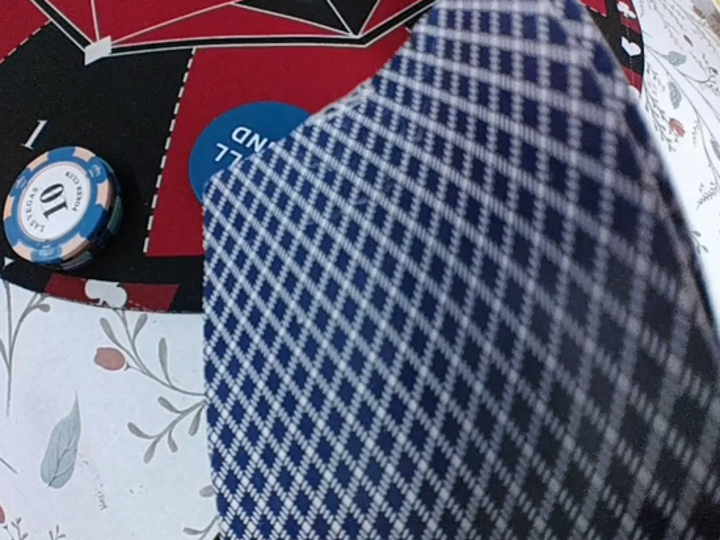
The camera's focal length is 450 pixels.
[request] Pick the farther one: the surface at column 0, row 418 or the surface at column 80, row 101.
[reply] the surface at column 80, row 101
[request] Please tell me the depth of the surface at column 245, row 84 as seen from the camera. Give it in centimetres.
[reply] ~15.2 cm
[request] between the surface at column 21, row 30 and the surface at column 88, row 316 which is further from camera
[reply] the surface at column 21, row 30
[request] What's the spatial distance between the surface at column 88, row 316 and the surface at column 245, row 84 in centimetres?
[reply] ~9.8 cm
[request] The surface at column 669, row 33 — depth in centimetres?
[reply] ~21.3 cm
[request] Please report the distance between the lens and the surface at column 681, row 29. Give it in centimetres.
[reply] ~22.0 cm
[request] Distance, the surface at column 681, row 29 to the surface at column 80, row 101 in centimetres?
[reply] ~35.2 cm
